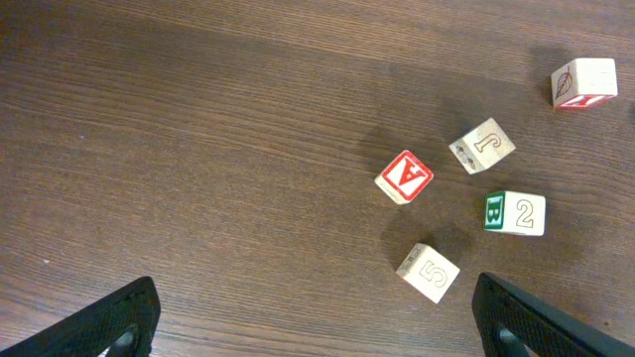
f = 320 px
* **viewer distance to the red-sided cube at pixel x=584, y=81:** 25.4 cm
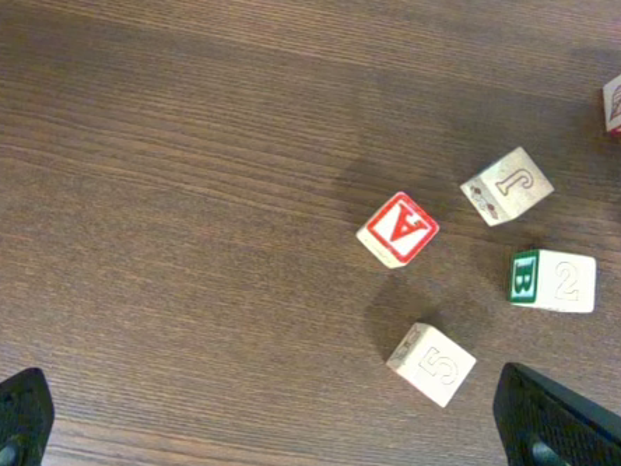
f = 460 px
* **viewer distance to the spot at pixel x=17, y=364:** 25.2 cm
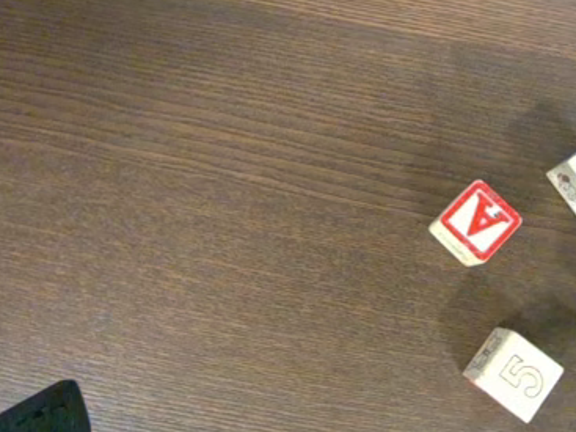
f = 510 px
* **viewer distance to the spot at pixel x=256, y=65:** 29.4 cm
